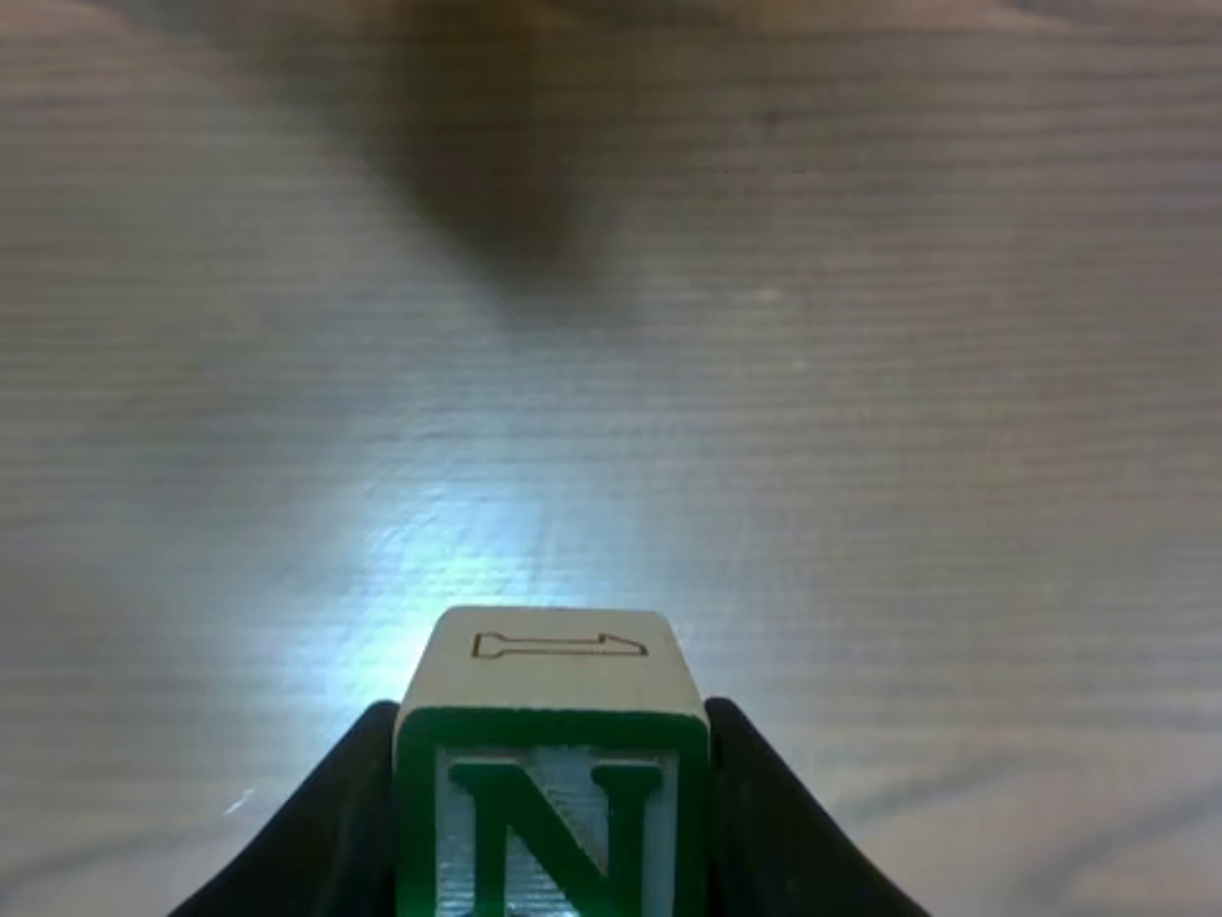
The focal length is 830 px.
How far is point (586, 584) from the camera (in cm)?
19.6
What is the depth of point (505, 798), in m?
0.07
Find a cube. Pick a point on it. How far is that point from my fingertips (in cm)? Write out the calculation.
Where the fingertips would meet: pixel (525, 752), depth ≈ 9.5 cm
Cube: pixel (553, 722), depth ≈ 7.5 cm
Ahead = object depth - fingertip depth = 7.5 - 9.5 = -2.0 cm
Right of the fingertips ≈ 0.3 cm
Down from the fingertips ≈ -1.0 cm
Straight-line distance = √(ahead² + right² + down²) = √((-2.0)² + 0.3² + (-1.0)²) = 2.3 cm
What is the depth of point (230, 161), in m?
0.16
